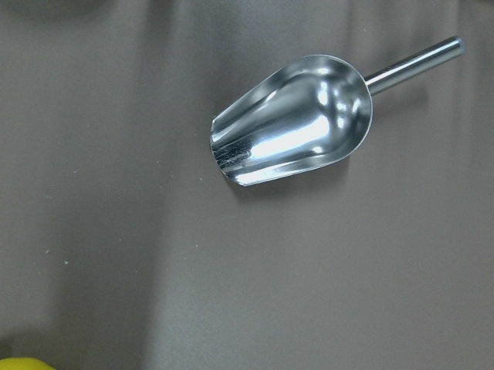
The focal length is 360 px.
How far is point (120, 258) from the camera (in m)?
0.331
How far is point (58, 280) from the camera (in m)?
0.324
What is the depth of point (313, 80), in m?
0.325
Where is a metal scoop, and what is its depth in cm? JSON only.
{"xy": [306, 117], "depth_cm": 33.0}
